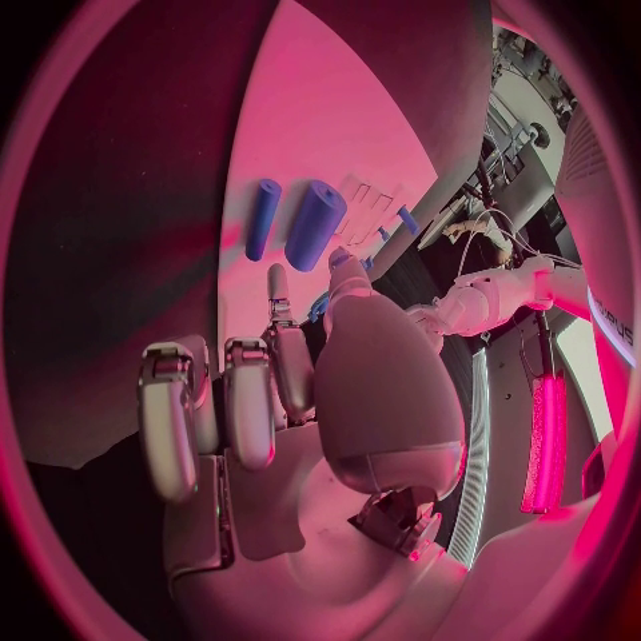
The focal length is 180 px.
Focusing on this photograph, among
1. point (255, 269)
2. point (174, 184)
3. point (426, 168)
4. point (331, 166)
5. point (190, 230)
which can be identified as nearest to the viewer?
point (174, 184)

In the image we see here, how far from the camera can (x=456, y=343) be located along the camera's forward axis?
85.74 inches

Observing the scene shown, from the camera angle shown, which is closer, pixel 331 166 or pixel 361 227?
pixel 331 166

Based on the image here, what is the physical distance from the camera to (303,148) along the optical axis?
0.308 feet

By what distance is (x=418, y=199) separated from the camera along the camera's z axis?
0.965 ft

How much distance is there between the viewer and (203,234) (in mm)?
98

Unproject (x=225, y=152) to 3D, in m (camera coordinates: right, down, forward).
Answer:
(-0.047, -0.069, 0.071)

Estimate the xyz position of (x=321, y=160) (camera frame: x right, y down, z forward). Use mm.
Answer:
(4, -91, 109)

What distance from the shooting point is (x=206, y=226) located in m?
0.096

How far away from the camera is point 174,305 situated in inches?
4.68

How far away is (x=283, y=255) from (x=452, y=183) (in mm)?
544

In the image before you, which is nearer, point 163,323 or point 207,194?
point 207,194

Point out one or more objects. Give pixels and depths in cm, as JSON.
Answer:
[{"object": "thick blue cylinder", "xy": [315, 223], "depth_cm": 12.3}]

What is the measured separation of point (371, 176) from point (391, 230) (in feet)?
0.687

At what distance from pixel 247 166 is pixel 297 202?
0.053m

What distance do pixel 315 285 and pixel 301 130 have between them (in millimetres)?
230

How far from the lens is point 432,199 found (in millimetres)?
370

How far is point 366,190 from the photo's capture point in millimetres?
147
